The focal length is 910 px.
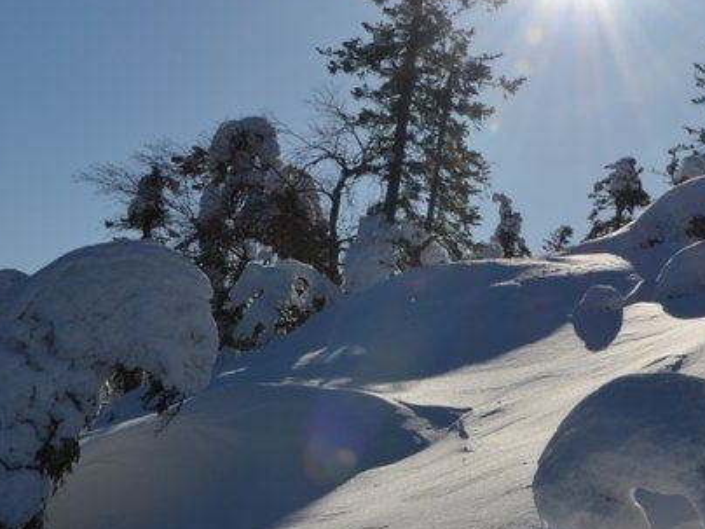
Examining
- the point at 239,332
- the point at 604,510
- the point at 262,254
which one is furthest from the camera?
the point at 262,254

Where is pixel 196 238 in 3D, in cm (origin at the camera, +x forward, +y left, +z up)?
(2754, 460, 79)

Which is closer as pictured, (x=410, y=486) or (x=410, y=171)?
(x=410, y=486)

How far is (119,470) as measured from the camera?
11.7 meters

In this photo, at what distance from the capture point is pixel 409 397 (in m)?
13.5

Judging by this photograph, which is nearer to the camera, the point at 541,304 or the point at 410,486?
the point at 410,486

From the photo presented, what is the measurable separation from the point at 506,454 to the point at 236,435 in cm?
423

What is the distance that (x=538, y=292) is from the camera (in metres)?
17.7

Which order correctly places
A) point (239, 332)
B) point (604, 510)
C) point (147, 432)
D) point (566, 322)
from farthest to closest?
point (239, 332) > point (566, 322) > point (147, 432) > point (604, 510)

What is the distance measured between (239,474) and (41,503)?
2.27 metres

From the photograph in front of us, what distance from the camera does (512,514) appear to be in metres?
7.12

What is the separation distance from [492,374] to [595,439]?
9325mm

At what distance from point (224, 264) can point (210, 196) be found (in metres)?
2.08

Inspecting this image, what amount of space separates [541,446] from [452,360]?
22.1 ft

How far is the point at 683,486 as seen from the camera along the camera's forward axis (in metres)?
5.08

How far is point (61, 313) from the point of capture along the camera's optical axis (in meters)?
10.5

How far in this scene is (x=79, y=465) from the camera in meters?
11.8

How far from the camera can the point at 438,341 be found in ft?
54.4

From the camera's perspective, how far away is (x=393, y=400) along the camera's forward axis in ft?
43.0

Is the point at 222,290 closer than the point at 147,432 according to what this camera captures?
No

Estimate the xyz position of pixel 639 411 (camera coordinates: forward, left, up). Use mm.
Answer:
(5157, -1653, -844)

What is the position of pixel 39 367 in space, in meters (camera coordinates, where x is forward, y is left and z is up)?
(10.52, 3.47, -1.14)

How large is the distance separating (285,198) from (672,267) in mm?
13410
